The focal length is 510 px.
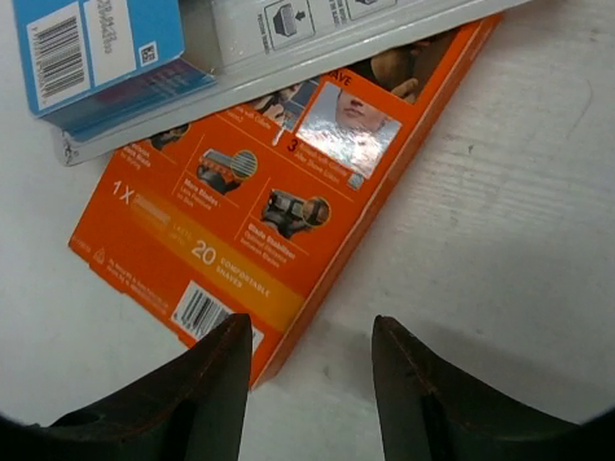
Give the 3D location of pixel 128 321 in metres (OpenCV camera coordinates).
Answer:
(-0.080, 0.041, 0.227)

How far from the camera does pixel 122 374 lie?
0.227 m

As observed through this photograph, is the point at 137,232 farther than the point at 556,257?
Yes

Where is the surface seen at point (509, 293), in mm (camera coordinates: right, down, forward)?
(70, 22, 176)

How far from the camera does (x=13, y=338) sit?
249 millimetres

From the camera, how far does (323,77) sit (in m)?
0.174

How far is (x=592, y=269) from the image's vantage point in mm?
168

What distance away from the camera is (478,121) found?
0.181m

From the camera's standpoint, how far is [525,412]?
76 millimetres

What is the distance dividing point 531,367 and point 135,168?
0.162 metres

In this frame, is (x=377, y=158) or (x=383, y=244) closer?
(x=377, y=158)

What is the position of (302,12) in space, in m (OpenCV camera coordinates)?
(-0.002, -0.074, 0.175)

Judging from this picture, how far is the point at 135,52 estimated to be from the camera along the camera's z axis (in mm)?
175

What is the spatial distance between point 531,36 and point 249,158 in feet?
0.348

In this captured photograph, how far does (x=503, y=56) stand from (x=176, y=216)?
0.427 feet

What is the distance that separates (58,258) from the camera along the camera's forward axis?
0.241 meters

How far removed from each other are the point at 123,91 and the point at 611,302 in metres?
0.181

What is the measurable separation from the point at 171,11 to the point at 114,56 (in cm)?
2.6

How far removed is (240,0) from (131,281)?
11.1 cm

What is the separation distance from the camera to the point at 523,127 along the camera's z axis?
0.176 meters

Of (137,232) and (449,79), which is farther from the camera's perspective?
(137,232)
